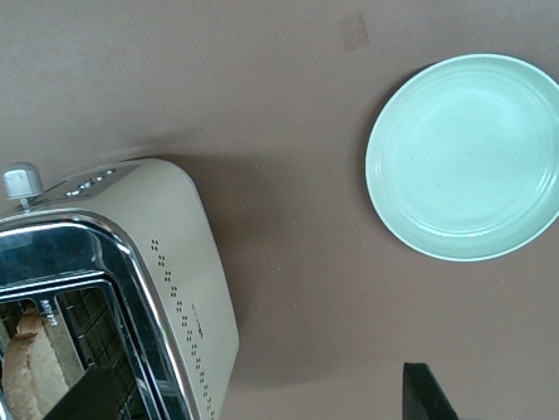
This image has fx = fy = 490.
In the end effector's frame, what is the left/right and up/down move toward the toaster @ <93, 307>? left 5.6 in / down 1.7 in
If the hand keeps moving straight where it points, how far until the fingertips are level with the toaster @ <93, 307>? approximately 7.9 in
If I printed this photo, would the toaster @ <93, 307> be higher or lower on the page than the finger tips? higher
